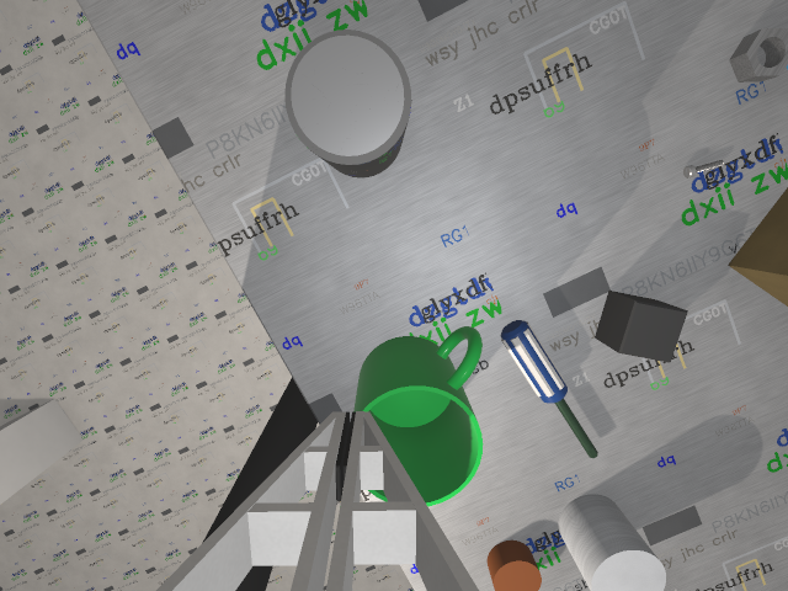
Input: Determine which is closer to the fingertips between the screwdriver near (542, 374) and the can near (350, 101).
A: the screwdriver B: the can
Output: B
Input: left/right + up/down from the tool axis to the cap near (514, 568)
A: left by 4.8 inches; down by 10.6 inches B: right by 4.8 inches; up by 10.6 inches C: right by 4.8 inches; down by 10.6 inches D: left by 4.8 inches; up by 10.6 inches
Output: C
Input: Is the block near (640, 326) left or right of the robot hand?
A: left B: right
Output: B
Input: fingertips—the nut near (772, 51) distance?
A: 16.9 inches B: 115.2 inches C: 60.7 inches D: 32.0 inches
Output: A
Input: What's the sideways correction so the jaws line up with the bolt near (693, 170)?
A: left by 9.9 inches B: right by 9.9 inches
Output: B
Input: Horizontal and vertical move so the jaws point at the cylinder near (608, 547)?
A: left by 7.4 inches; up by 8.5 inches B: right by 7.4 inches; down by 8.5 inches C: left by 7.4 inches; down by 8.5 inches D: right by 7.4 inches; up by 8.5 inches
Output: B
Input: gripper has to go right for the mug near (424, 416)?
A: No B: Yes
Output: B
